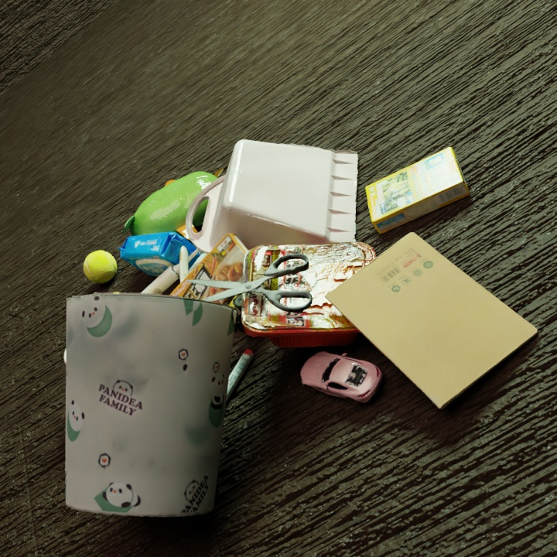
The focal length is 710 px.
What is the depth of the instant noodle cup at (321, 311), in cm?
96.6
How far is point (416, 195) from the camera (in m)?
1.029
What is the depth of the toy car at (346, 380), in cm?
90.8
